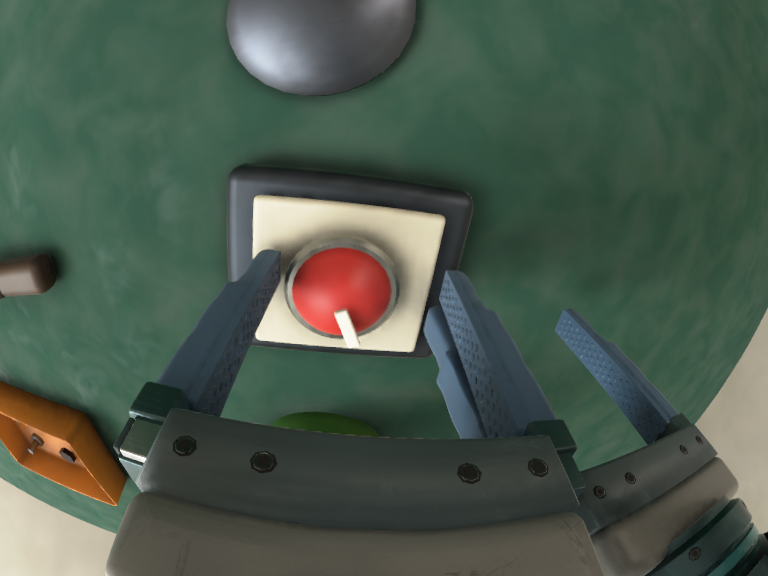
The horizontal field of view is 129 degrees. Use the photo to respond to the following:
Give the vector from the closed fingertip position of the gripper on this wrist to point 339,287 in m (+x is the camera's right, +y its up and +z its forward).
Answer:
(-0.009, -0.006, -0.017)

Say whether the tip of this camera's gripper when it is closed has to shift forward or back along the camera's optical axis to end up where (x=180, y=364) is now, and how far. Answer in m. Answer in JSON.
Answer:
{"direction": "back", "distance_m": 0.088}

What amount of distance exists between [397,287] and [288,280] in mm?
54

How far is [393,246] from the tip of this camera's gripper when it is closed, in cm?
2.1

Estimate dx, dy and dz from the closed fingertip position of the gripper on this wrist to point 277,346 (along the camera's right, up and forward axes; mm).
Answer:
(-54, -42, 31)

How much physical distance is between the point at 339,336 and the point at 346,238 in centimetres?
5.4

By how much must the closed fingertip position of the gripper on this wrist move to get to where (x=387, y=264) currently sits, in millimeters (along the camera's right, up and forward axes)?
(12, 5, -6)

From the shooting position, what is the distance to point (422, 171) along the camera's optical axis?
7.05 inches

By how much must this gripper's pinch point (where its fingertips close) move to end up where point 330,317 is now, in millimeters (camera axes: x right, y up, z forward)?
(-14, -20, -11)

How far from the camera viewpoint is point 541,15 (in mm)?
137

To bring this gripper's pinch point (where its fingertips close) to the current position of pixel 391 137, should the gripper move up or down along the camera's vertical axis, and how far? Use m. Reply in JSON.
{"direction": "up", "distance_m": 0.073}

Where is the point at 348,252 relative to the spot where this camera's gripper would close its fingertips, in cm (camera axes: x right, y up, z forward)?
(-0.6, 1.0, -1.3)

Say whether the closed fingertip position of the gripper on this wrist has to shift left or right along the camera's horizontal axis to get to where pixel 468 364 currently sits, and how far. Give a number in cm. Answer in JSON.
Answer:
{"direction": "right", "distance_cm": 4.2}

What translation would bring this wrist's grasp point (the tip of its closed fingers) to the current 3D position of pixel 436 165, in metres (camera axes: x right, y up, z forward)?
(0.039, 0.061, 0.010)

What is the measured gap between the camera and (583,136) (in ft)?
0.57

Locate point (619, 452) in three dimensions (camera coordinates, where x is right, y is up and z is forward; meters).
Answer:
(0.352, -0.246, 0.385)

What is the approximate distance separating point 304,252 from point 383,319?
54mm

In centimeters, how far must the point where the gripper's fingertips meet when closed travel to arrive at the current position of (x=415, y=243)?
3.1

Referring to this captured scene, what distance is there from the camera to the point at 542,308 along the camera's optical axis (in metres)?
0.23

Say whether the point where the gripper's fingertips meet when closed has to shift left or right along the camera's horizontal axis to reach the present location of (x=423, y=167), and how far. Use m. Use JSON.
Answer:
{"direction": "right", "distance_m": 0.032}
